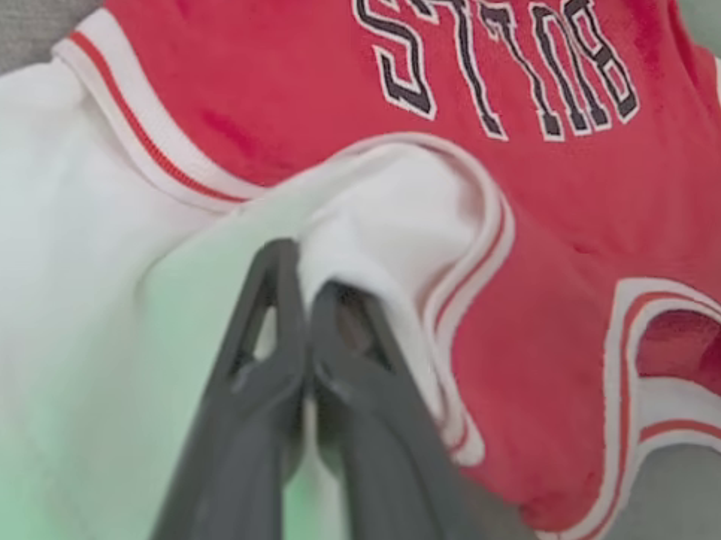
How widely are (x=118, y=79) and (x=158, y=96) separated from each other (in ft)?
0.033

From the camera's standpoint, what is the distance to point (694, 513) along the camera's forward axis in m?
0.276

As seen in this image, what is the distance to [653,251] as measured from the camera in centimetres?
28.8

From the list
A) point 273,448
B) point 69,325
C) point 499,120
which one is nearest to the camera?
point 273,448

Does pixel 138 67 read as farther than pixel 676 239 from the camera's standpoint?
No

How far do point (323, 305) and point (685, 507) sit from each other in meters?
0.230

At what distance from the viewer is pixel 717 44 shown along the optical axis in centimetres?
41.5

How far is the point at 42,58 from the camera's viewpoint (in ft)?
0.540

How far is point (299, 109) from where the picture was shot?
197 mm

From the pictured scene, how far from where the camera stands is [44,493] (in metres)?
0.133

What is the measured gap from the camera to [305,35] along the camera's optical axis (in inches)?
8.42

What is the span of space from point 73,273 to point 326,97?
94 millimetres

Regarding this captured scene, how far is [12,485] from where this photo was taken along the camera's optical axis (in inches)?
5.17

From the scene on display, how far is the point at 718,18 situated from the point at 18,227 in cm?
42.6

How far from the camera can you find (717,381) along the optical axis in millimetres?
292

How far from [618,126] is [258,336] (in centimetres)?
25.8

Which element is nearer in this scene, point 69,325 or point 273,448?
point 273,448

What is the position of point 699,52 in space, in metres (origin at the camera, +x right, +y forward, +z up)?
(0.170, 0.368, 0.109)

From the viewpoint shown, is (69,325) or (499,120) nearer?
(69,325)

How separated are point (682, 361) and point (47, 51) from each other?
23.6cm

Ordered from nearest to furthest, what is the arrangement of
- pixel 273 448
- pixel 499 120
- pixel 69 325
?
pixel 273 448, pixel 69 325, pixel 499 120

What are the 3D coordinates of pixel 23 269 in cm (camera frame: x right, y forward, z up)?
(-6.4, 13.8, 0.0)

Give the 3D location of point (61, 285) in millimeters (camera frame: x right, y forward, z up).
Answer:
(-57, 140, -3)
